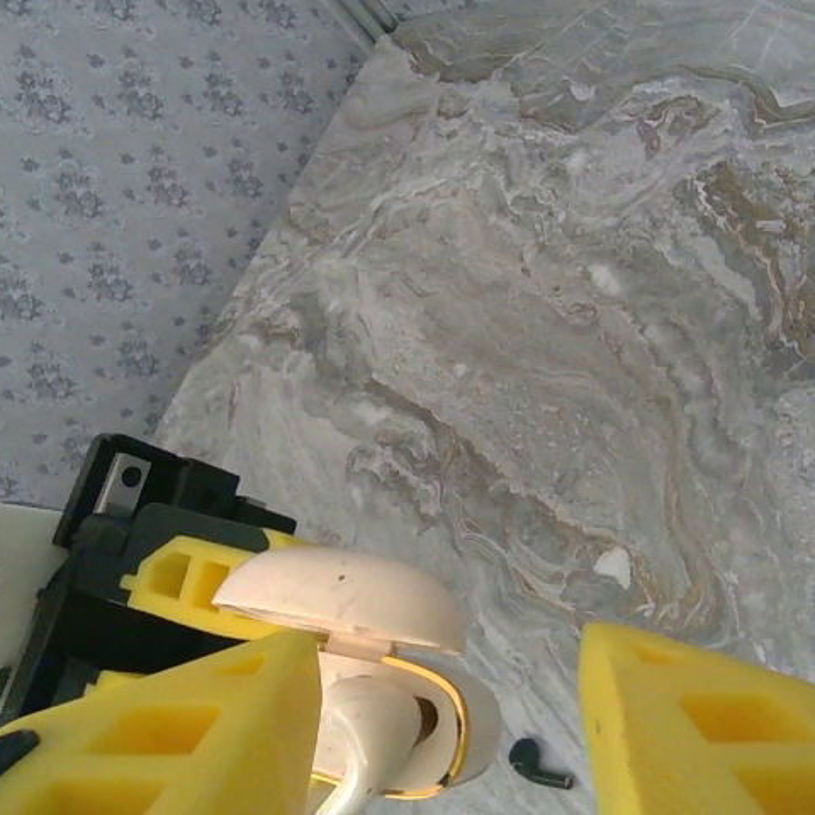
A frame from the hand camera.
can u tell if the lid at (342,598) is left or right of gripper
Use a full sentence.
To reach the lid at (342,598), the hand has to go left.
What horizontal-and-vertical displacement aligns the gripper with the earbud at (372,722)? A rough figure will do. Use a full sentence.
Relative to where the gripper currently aims, the earbud at (372,722) lies 1 cm left and 2 cm down.
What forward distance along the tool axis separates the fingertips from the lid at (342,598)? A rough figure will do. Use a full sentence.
Projected onto the approach axis, the distance from the fingertips to the lid at (342,598) comes to 2 cm.
